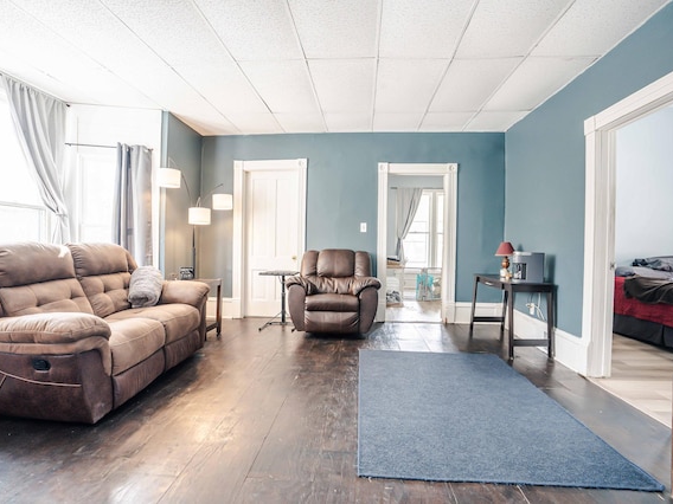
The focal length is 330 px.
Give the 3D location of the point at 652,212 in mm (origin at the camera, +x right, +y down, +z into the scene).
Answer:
(4594, -578, 4733)

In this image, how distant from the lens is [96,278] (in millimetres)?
2658

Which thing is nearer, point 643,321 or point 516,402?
point 516,402

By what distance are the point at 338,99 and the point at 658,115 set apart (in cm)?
476

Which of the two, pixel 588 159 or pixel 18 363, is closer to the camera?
pixel 18 363

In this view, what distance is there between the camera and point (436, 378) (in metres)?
2.50

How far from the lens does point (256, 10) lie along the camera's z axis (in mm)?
2058

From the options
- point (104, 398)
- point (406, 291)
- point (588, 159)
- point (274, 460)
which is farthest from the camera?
point (406, 291)

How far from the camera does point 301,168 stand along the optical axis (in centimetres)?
439

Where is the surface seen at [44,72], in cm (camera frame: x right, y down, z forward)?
(-254, -156, 285)

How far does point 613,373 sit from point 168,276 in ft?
14.5

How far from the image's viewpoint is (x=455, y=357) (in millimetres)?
2969

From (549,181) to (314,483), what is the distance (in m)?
3.32

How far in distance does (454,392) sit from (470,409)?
0.82ft

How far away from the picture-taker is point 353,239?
14.4 feet

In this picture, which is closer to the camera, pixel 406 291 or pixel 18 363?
pixel 18 363

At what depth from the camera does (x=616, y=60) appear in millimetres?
2348

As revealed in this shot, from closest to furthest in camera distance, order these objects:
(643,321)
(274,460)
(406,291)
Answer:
1. (274,460)
2. (643,321)
3. (406,291)

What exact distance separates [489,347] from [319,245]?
235cm

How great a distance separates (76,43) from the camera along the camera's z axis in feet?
7.94

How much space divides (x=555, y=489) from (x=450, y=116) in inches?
138

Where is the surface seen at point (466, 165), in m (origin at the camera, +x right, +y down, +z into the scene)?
(1.70, -1.14, 4.27)

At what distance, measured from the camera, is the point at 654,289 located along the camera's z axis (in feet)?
10.9
